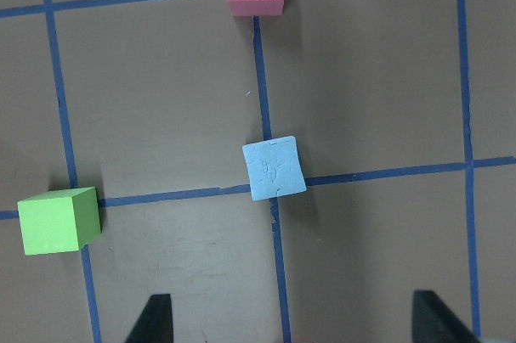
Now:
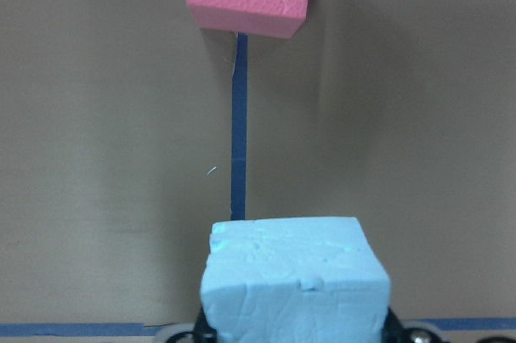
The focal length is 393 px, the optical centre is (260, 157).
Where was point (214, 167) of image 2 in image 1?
[247, 96]
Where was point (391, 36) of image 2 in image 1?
[339, 6]
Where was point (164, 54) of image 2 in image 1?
[211, 34]
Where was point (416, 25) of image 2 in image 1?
out of view
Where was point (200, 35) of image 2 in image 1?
[230, 20]
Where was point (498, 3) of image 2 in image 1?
out of view
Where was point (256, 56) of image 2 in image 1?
[263, 28]
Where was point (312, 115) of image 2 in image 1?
[300, 58]
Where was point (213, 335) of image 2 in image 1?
on the gripper
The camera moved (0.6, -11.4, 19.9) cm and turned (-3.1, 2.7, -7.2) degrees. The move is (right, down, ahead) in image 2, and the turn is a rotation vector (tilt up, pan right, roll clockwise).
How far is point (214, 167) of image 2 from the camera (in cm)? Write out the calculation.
In image 1: (247, 96)
Lens distortion: small
With the camera's turn undone = (247, 96) rotated by (3.1, -2.7, 7.2) degrees = (237, 72)
Parallax in y = 72 - 167 = -95 px
Pixels from centre = 72 - 157 = -85 px
Depth = (focal length * move down - pixels from centre * move ahead) / parallax = (393 * (-11.4) - (-85) * 19.9) / (-95) = (-4480.2 - (-1691.5)) / (-95) = -2788.7 / (-95) = 29.4 cm
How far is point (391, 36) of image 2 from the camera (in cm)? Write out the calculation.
In image 1: (339, 6)
Lens distortion: small
With the camera's turn undone = (339, 6) rotated by (3.1, -2.7, 7.2) degrees = (341, -7)
Parallax in x = 341 - 391 = -50 px
Pixels from centre = 341 - 260 = 81 px
Depth = (focal length * move right - pixels from centre * move ahead) / parallax = (393 * 0.6 - 81 * 19.9) / (-50) = (235.8 - 1611.9) / (-50) = -1376.1 / (-50) = 27.5 cm
